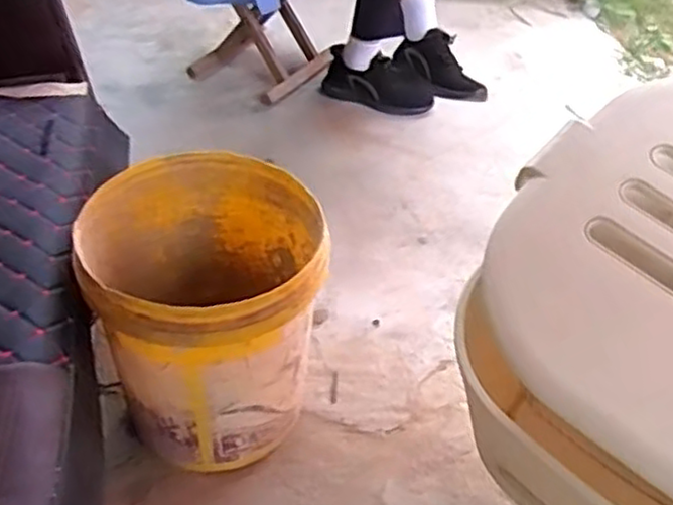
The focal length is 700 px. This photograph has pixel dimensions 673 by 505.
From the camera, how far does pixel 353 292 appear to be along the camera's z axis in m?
1.334

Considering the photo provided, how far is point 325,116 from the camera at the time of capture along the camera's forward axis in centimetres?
176.7

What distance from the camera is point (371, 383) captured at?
1.184 m

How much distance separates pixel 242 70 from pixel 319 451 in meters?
1.234

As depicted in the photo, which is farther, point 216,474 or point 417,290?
point 417,290

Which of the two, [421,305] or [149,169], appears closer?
[149,169]

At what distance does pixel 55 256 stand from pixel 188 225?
22.4cm

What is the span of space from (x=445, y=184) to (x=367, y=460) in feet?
2.374

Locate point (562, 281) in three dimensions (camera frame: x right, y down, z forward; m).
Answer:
(0.129, 0.017, 0.391)

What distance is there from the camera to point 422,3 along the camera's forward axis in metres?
1.488

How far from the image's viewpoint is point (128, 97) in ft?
5.861

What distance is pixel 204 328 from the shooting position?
803 mm

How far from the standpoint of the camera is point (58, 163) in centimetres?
104.0

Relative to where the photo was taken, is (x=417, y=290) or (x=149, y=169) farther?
(x=417, y=290)

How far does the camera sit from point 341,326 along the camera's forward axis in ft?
4.173

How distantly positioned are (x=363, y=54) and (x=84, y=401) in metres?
1.219

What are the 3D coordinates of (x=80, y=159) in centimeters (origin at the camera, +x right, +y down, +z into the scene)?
(-37.6, -13.7, 107.6)

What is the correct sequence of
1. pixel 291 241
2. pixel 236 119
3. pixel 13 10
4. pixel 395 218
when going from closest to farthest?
pixel 291 241 → pixel 13 10 → pixel 395 218 → pixel 236 119

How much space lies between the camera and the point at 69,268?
2.933 ft

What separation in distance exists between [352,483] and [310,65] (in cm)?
120.0

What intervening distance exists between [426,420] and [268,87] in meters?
1.054

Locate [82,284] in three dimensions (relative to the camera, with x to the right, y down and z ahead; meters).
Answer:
(-0.292, 0.037, 0.842)

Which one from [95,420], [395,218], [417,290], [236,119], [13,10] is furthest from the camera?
[236,119]
